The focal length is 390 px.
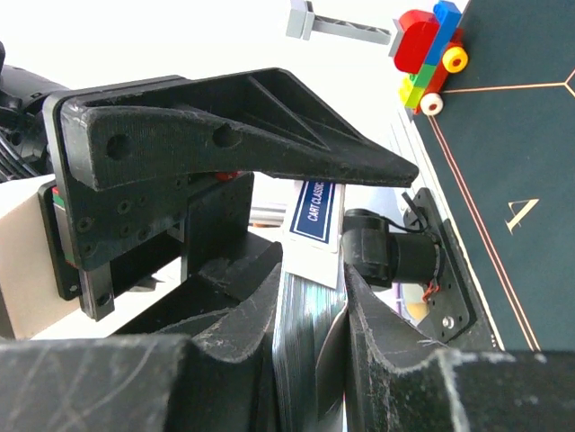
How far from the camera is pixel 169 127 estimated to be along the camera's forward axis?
0.12 metres

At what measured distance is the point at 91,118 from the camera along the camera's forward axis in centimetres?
10.2

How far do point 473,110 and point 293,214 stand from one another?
0.39 meters

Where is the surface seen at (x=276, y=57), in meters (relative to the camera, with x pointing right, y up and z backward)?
(-0.015, 0.231, -0.575)

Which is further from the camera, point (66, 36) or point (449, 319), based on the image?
point (66, 36)

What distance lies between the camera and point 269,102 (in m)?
0.15

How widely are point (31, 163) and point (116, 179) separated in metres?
0.08

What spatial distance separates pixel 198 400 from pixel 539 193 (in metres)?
0.37

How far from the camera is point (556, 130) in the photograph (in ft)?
1.02

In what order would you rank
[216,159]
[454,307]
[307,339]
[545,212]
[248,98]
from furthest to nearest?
[454,307], [545,212], [248,98], [216,159], [307,339]

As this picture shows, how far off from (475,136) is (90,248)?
41.5 centimetres

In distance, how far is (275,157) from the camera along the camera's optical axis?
0.448ft

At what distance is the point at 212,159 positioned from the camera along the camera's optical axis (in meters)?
0.13

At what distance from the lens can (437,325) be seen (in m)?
0.45

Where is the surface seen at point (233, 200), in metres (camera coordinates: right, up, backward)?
(-0.026, 0.008, -0.196)

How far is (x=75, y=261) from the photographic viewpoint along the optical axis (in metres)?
0.14

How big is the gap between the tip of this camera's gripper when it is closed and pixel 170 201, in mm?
67

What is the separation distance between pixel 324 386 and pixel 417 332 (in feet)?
0.11

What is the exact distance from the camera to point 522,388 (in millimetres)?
30

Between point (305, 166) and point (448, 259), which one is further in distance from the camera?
point (448, 259)

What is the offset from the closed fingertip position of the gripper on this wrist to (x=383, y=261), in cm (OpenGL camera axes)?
(9.7, -2.3, -28.5)

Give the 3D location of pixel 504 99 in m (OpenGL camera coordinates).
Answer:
(0.222, 0.119, -0.382)

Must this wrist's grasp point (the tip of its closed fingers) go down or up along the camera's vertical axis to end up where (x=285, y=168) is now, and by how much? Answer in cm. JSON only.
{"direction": "up", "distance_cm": 4.5}

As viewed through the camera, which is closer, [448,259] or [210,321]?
[210,321]

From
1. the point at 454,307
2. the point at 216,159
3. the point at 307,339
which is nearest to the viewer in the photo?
the point at 307,339

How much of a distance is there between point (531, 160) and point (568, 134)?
0.137ft

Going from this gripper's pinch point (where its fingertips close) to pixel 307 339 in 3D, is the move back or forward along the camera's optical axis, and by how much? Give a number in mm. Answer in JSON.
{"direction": "back", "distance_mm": 51}
